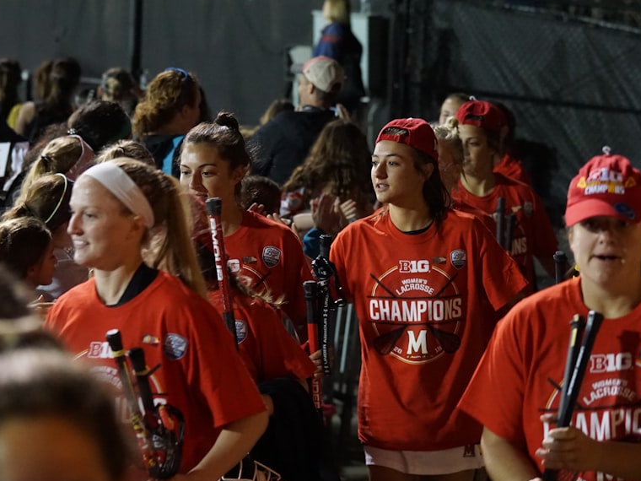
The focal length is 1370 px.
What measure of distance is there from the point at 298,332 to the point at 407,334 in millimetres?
595

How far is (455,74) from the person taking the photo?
1486 centimetres

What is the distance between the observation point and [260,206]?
246 inches

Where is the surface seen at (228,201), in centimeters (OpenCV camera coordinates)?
(-38, -16, 573)

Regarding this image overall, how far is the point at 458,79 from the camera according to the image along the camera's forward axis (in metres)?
14.8

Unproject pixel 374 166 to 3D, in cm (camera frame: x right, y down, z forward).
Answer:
(23, -31, 583)

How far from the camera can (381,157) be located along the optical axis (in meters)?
5.77

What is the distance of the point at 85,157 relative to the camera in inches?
245

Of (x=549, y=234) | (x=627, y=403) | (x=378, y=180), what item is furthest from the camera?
(x=549, y=234)

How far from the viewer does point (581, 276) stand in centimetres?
378

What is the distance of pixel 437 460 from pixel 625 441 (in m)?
1.94

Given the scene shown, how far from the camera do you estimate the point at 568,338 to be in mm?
3688

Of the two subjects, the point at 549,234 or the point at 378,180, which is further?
the point at 549,234

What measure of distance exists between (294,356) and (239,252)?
44.1 inches

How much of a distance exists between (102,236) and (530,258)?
4.15 m

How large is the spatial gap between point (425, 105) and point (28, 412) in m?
13.2

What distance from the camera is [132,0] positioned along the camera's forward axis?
1898 cm

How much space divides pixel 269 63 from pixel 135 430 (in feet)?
45.5

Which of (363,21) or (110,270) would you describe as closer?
(110,270)

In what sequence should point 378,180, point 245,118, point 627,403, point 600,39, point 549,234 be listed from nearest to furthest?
point 627,403 → point 378,180 → point 549,234 → point 600,39 → point 245,118

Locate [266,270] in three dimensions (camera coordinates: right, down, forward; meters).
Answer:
(-0.23, 0.12, 5.69)

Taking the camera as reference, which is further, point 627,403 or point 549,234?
point 549,234

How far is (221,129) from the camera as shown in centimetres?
574
